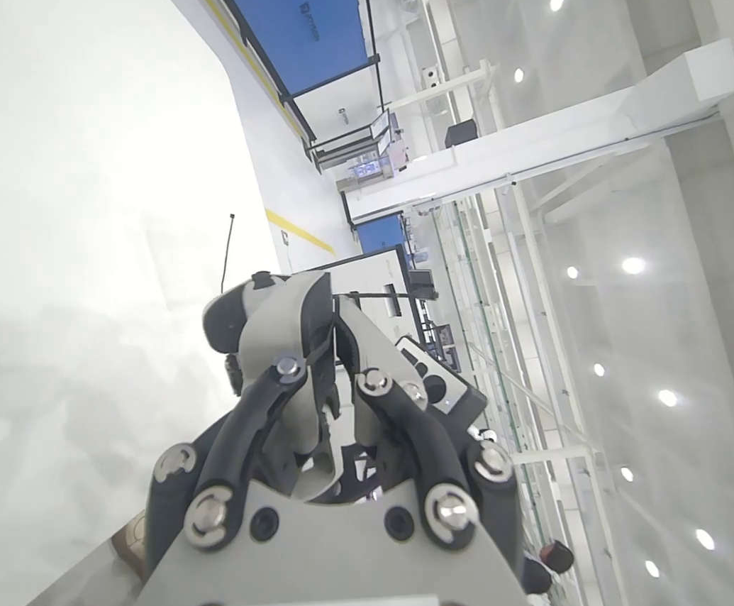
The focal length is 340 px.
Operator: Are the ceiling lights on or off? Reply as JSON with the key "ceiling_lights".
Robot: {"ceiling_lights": "on"}
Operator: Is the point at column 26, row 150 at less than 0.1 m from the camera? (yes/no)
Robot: no
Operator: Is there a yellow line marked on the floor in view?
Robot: Yes, there is a yellow line on the floor.
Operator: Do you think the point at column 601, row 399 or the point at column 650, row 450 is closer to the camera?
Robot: Between the point at column 601, row 399 and the point at column 650, row 450, the one more in the foreground is the point at column 650, row 450.
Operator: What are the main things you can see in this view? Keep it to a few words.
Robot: Gripper, white surface, blue panels, ceiling lights, white beams
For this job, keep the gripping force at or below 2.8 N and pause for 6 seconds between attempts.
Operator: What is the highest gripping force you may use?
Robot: You may use a gripping force of up to 2.8 N.
